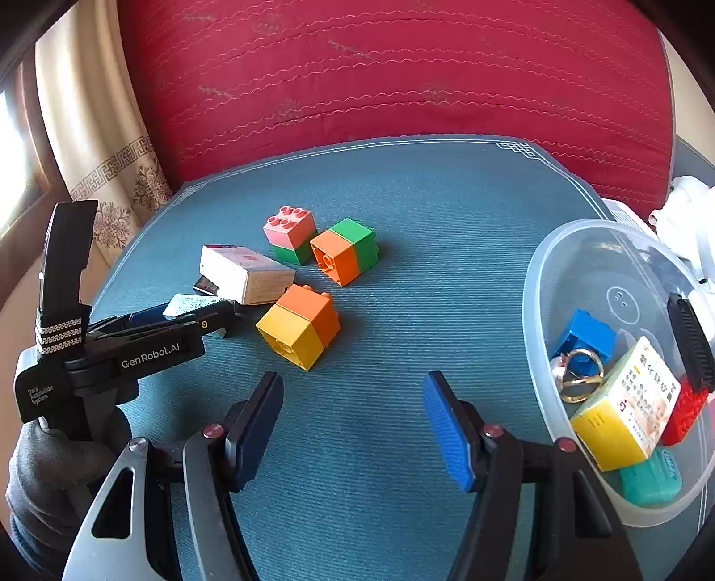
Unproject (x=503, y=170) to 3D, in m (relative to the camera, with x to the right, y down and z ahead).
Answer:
(0.210, -0.186, 0.305)

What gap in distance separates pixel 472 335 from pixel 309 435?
11.6 cm

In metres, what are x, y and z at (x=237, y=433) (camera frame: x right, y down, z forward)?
(-0.036, 0.040, 0.073)

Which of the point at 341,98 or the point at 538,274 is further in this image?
the point at 341,98

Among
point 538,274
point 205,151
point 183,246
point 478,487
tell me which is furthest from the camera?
point 205,151

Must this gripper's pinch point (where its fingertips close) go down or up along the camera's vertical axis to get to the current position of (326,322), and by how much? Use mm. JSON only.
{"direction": "up", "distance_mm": 26}

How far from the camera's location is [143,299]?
262 mm

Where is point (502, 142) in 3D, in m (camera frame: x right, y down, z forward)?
(0.279, -0.302, 0.387)

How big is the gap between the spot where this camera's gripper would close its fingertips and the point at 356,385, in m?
0.030

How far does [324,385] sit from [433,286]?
0.104 m

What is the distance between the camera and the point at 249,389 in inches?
6.58

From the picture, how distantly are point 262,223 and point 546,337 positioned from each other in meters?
0.303

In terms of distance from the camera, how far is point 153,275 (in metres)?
0.291

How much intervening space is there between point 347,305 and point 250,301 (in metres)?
0.070

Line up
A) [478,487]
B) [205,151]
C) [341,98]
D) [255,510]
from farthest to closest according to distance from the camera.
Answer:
[205,151], [341,98], [255,510], [478,487]

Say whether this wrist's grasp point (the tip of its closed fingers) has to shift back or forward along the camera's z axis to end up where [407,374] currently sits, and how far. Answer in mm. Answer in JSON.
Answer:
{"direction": "forward", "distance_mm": 26}

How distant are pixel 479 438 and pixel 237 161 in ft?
2.255

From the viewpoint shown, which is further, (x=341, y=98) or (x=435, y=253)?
(x=341, y=98)

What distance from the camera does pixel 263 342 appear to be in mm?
191

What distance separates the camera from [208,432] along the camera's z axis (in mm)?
71

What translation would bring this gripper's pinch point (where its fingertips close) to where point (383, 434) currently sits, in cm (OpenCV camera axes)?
(1.6, 3.2, 0.7)

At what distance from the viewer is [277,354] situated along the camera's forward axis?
0.183 m

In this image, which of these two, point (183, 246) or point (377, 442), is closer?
point (377, 442)

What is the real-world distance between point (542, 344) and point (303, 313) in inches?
5.19

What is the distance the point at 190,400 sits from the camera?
168 millimetres

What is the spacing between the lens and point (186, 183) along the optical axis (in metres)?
0.531

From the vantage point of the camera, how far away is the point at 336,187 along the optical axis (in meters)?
0.332
